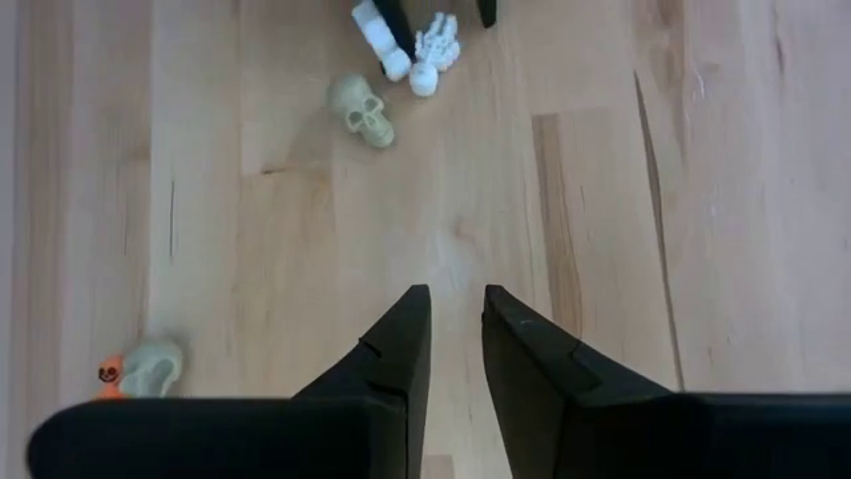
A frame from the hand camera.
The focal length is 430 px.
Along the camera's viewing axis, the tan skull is 7 inches out.
